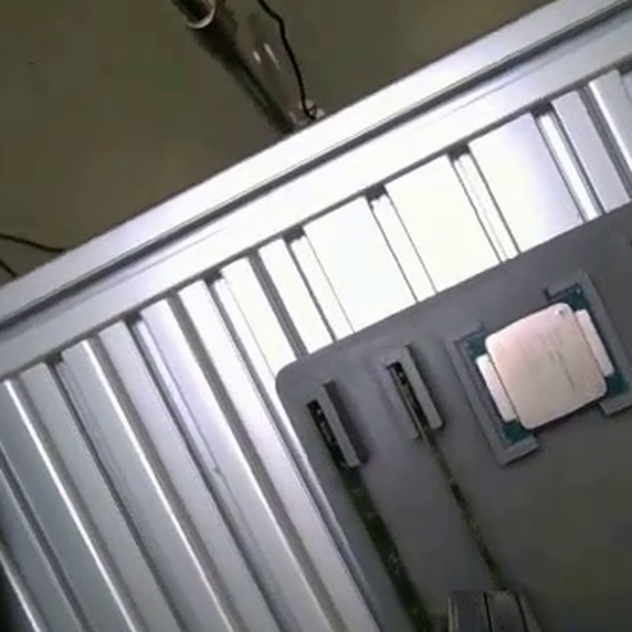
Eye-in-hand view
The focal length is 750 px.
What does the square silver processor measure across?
A grasp on the square silver processor requires a jaw opening of about 5.0 cm.

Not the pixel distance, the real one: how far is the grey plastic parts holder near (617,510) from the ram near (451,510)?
The Euclidean distance from the grey plastic parts holder to the ram measures 7.0 cm.

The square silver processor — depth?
In camera coordinates, the square silver processor has a depth of 29.7 cm.

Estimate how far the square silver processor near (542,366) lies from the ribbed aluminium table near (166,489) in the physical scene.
The segment joining the ribbed aluminium table and the square silver processor has a length of 17.3 cm.

